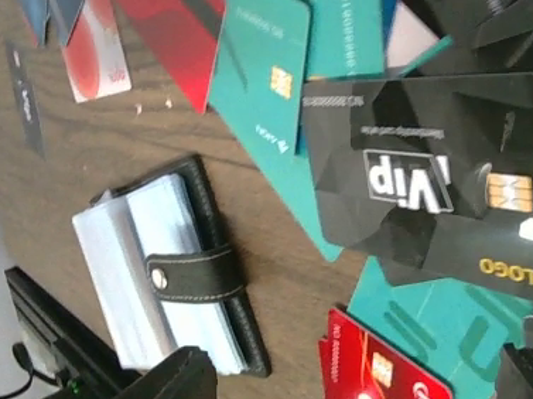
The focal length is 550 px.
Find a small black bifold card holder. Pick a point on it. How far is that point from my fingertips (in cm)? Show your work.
Where the fingertips would meet: pixel (356, 380), depth ~ 9.5 cm
Small black bifold card holder: pixel (211, 276), depth ~ 22.5 cm
Ahead = object depth - fingertip depth = 22.5 - 9.5 = 13.0 cm
Right of the fingertips ~ -5.7 cm
Down from the fingertips ~ 0.5 cm
Total distance = sqrt(ahead**2 + right**2 + down**2) = sqrt(13.0**2 + (-5.7)**2 + 0.5**2) = 14.2 cm
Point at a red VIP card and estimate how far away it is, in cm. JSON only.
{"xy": [173, 4], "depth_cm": 22.1}
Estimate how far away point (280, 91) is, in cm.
18.2
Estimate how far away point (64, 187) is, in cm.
40.2
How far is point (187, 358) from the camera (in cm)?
8.7
